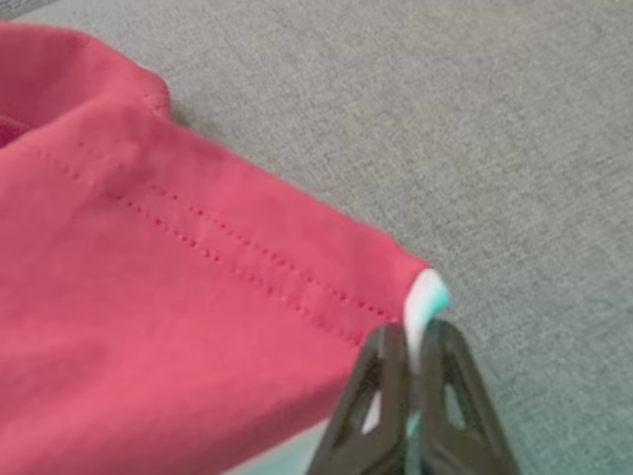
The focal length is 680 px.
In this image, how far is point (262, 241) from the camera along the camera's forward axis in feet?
0.404

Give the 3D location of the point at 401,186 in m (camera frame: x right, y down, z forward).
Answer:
(0.021, -0.012, 0.167)

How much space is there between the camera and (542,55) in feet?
0.623

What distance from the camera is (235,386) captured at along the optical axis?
10.7cm

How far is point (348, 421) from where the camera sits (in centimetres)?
8.3

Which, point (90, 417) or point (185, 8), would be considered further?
point (185, 8)

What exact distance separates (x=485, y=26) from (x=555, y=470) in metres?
0.142

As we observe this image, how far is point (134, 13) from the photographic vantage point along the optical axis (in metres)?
0.288

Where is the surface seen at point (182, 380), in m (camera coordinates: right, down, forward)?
(-0.021, 0.023, 0.110)

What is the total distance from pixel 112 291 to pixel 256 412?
0.130 feet

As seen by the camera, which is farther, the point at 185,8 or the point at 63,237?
the point at 185,8

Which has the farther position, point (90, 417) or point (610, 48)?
point (610, 48)

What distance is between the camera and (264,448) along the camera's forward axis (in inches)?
4.15

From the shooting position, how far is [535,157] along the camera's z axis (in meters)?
0.162

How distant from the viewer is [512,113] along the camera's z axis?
0.175m

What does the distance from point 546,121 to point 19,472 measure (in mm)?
138

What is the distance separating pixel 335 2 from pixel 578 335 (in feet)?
0.528

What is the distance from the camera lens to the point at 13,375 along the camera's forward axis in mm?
117

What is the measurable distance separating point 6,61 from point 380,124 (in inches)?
3.82

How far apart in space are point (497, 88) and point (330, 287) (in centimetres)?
9.7

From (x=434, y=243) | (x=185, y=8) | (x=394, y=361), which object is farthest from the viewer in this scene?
(x=185, y=8)

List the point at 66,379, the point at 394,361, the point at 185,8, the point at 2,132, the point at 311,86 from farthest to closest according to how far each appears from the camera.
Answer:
the point at 185,8, the point at 311,86, the point at 2,132, the point at 66,379, the point at 394,361

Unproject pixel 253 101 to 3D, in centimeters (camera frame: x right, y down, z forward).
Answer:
(-1.8, -4.0, 21.0)
